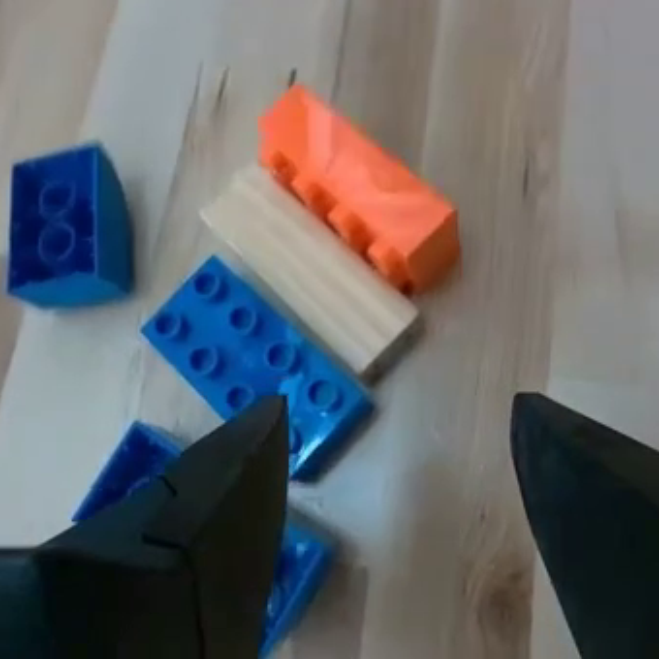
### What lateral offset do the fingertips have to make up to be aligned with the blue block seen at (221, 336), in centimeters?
left 4.5 cm

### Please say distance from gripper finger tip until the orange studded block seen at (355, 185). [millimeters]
86 mm

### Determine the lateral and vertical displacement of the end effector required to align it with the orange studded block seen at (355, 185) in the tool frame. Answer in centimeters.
left 0.6 cm; up 3.0 cm

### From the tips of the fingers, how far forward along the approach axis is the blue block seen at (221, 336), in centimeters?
7.3 cm

